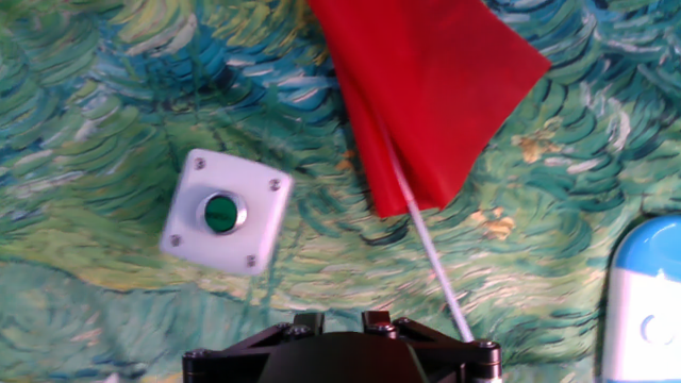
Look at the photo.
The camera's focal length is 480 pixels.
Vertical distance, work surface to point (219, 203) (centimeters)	8.2
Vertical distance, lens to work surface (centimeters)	40.0
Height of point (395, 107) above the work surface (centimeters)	2.3
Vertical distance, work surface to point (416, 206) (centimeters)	0.0
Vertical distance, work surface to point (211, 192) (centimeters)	7.2
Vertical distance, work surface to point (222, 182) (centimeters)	7.2
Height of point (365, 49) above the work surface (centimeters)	2.4
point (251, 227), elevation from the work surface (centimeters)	7.1
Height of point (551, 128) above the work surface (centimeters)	0.0
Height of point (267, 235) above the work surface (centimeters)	7.0
